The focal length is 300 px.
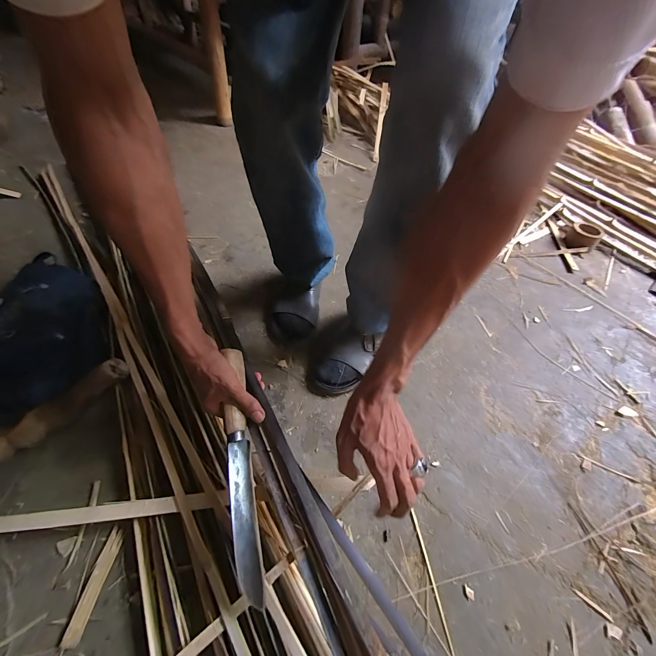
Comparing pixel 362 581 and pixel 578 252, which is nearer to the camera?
pixel 362 581

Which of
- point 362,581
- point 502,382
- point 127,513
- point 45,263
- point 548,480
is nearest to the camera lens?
point 362,581

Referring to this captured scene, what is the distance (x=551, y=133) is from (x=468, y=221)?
0.071m

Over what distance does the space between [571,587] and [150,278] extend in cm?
67.8

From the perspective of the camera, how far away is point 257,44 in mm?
300

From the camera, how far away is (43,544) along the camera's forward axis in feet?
1.423

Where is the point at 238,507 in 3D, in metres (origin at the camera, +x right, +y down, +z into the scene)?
(-0.109, 0.217, 0.369)

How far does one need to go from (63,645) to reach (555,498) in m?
0.720

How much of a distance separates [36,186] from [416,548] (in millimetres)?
1502

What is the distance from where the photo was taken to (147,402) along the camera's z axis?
0.527 m

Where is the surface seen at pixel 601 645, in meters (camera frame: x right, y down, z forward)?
(0.354, 0.411, 0.394)

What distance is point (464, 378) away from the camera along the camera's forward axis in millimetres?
646

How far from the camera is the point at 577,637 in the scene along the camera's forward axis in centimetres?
39.8

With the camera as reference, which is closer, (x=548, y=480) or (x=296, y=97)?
(x=296, y=97)

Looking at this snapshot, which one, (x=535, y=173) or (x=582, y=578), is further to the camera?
(x=582, y=578)

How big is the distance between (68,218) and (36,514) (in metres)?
0.819

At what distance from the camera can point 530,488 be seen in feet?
1.677

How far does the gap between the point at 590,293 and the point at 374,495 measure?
0.793 m

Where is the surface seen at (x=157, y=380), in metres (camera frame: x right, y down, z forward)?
(-0.308, 0.094, 0.550)

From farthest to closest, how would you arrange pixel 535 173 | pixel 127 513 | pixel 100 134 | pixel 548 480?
pixel 548 480
pixel 127 513
pixel 100 134
pixel 535 173

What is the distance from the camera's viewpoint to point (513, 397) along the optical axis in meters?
0.620

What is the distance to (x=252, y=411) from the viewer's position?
0.402 metres

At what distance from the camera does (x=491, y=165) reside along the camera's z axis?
8.95 inches
